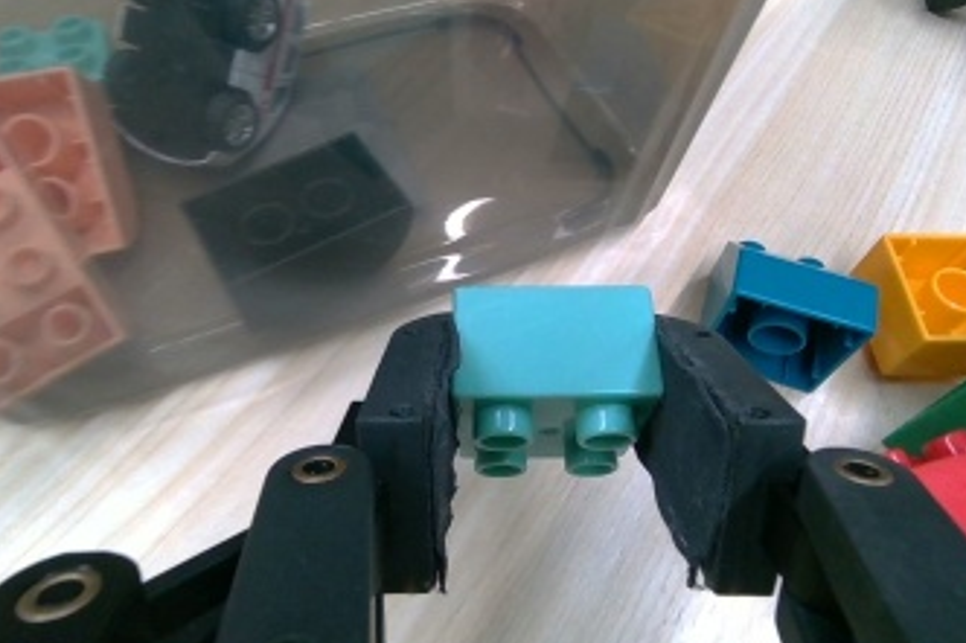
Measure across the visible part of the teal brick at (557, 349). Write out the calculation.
Physical span ≈ 2.8 cm
Edge pixels: (557, 286), (557, 452)
Apparent span = 452 - 286 = 166 px
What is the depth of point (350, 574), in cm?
5.6
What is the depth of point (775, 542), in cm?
7.5
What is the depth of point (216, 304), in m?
0.170
